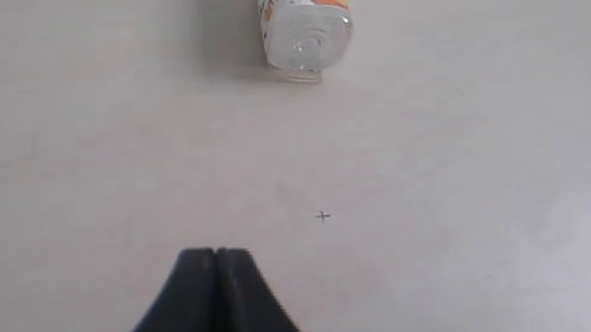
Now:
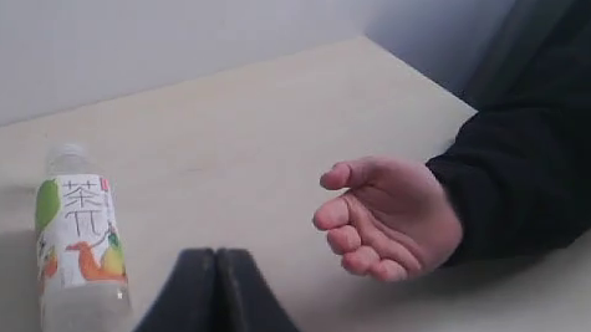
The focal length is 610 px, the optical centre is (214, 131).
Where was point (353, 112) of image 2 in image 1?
out of view
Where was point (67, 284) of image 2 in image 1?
[296, 3]
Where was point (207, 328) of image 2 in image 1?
on the gripper
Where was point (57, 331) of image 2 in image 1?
[280, 53]
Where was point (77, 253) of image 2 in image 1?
out of view
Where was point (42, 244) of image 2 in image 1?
out of view
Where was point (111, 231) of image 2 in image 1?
out of view
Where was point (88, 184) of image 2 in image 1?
out of view
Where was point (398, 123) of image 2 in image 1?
out of view
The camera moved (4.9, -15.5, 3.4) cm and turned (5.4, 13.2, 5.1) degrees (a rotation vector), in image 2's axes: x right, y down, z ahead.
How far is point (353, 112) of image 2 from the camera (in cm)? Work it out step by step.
Same point in image 1: out of view, so can't triangulate
Depth by eye ≈ 78.0 cm
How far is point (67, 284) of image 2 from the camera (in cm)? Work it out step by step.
Same point in image 1: (296, 3)
Lens distortion: small
With the camera's turn undone = (296, 3) rotated by (-5.4, -13.2, -5.1) degrees = (146, 62)
Parallax in y = 62 − 284 = -222 px
Pixels from centre = 62 − 131 = -69 px
Depth = (focal length × move down − pixels from centre × move ahead) / parallax = (610 × (-15.5) − (-69) × 3.4) / (-222) = (-9455 − (-234.6)) / (-222) = -9220.4 / (-222) = 41.5 cm
